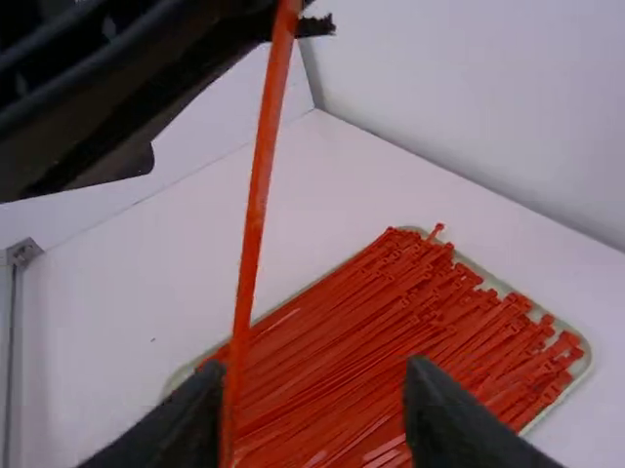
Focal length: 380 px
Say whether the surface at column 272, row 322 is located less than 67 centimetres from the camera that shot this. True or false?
true
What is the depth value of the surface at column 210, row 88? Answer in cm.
70.5 centimetres
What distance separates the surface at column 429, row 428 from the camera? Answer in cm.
6.1 centimetres
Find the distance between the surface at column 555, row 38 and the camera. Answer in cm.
38.8 centimetres
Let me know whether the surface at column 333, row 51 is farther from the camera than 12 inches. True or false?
true
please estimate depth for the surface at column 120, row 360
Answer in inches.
18.6 inches
